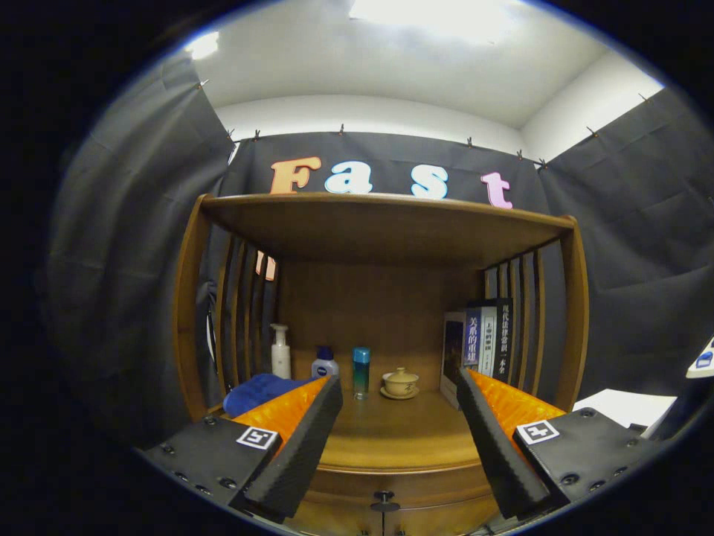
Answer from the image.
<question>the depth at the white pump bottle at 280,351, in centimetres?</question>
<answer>51.2 cm.</answer>
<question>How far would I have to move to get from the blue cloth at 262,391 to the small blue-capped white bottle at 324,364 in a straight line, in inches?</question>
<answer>6.9 in.</answer>
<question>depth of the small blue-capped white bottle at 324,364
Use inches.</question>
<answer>19.9 in.</answer>
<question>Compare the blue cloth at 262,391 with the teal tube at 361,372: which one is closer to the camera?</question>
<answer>The blue cloth.</answer>
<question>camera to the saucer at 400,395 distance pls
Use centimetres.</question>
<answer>47.1 cm.</answer>
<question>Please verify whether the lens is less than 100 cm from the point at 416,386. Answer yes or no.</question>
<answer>Yes.</answer>
